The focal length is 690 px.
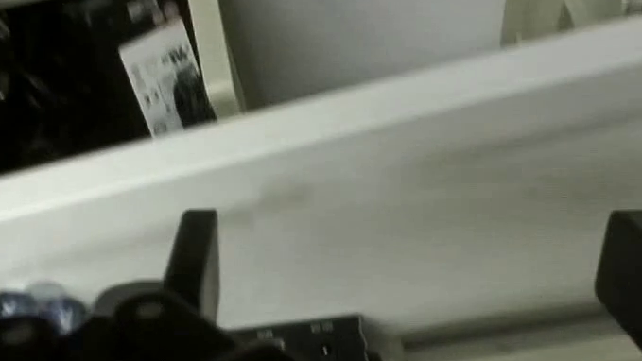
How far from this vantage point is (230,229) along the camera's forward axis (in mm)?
257

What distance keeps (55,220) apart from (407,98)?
12.8 centimetres

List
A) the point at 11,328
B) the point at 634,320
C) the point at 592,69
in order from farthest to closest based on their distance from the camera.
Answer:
the point at 592,69
the point at 634,320
the point at 11,328

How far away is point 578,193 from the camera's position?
276mm

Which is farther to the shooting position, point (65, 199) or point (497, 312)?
point (497, 312)

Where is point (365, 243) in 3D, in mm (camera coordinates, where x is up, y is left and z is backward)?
(-25, -17, -276)

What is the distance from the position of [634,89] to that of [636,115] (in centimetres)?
1.4

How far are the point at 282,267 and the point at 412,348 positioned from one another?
119mm

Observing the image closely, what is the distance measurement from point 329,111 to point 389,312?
4.99 inches

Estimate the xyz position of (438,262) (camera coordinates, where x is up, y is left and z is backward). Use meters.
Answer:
(-0.035, -0.050, -0.297)

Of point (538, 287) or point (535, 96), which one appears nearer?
point (535, 96)

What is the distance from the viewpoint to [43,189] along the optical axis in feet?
0.783

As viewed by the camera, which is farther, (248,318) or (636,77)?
(248,318)

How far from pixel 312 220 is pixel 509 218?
82 millimetres

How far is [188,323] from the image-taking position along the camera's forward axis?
107 mm

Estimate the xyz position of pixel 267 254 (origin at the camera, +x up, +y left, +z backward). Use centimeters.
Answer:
(-2.9, 2.1, -26.9)

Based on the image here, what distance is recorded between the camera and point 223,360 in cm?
9.1

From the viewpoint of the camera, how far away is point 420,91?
23.2 centimetres

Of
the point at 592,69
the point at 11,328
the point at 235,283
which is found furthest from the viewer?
the point at 235,283

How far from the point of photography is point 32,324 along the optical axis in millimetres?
103

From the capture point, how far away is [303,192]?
24.4 centimetres

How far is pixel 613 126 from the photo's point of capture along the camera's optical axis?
248 mm

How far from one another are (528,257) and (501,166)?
0.070 meters
